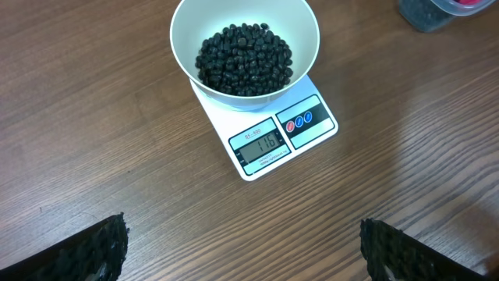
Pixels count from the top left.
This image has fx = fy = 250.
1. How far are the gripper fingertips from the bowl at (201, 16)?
30.1cm
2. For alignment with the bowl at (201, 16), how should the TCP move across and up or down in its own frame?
6.2cm to the left, then 7.4cm up
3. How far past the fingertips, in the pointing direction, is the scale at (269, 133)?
23.5cm
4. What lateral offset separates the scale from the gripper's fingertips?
2.5cm to the right
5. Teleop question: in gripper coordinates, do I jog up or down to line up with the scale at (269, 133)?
down
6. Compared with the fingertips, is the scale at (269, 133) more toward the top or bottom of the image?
top
